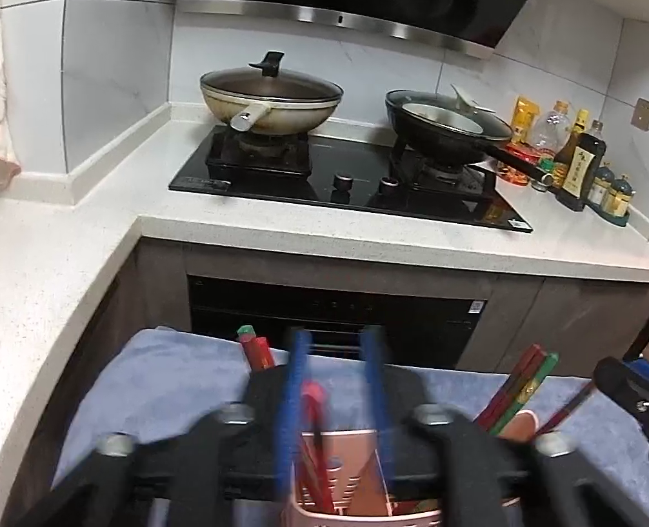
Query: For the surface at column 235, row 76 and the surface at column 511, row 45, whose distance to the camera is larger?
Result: the surface at column 511, row 45
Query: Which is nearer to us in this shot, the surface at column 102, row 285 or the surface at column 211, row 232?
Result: the surface at column 102, row 285
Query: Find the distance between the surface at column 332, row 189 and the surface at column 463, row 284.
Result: 323 millimeters
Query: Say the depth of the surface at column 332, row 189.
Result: 795 millimeters
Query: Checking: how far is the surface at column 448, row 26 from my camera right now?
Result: 882 millimeters
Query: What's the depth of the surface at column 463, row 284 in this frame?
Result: 738 millimeters
